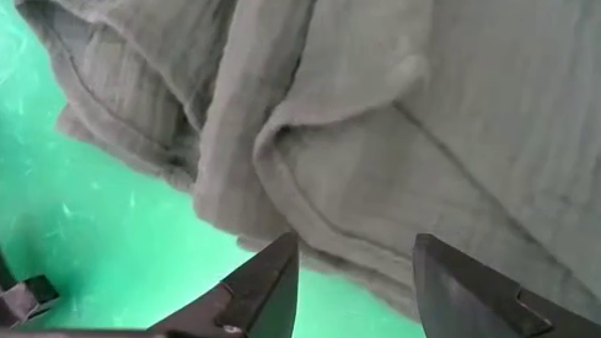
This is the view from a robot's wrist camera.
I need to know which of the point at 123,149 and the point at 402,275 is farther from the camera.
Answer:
the point at 123,149
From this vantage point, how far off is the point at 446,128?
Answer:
134 millimeters
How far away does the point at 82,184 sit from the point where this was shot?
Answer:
184 millimeters
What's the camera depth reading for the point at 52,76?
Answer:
188 millimeters
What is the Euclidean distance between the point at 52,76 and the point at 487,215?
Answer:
197 millimeters
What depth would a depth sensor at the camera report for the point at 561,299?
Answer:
125 millimeters
